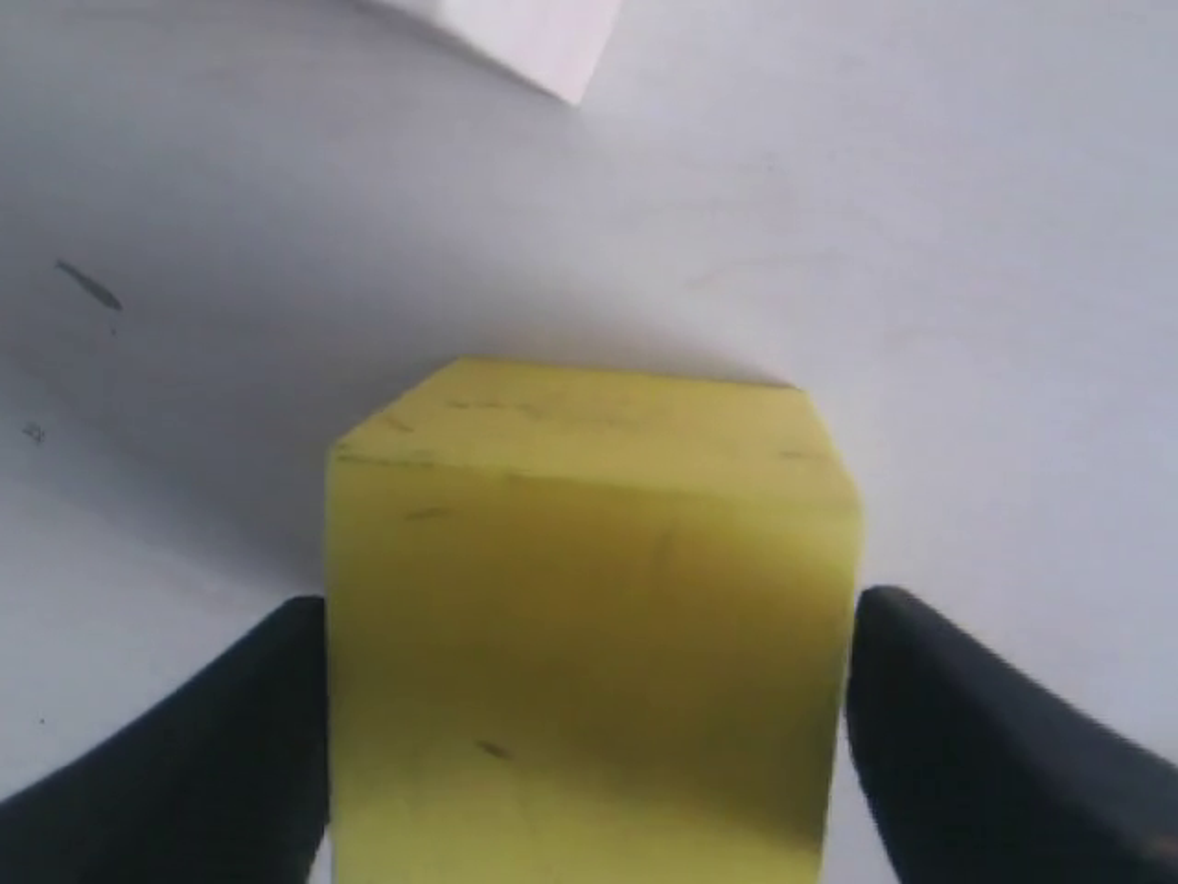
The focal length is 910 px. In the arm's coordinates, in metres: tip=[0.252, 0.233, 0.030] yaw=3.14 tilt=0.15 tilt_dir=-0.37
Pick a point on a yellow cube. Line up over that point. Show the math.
Yellow cube: at (591, 569)
Going straight down, the gripper lands at: (598, 662)
Offset right in the picture ~ 0.000 m
Offset up in the picture ~ 0.020 m
Picture right, in the arm's axes = (cos(yaw), sin(yaw)) = (cos(3.14), sin(3.14)) = (-1.000, 0.002)
Picture up, in the arm's axes = (-sin(yaw), cos(yaw)) = (-0.002, -1.000)
Move = offset right * picture right + offset up * picture up = 0.000 * (-1.000, 0.002) + 0.020 * (-0.002, -1.000) = (0.000, -0.020) m
Target = tip + move = (0.252, 0.233) + (0.000, -0.020) = (0.252, 0.213) m
Distance to move = sqrt(0.000**2 + (-0.020)**2) = 0.02000 m
Lined up before moving (within 0.02 m)? 0.02000 >= 0.02, so no
